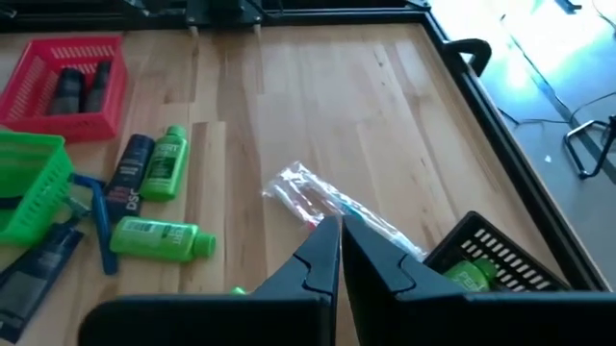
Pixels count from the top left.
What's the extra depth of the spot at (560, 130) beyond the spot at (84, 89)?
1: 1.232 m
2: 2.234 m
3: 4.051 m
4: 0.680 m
1

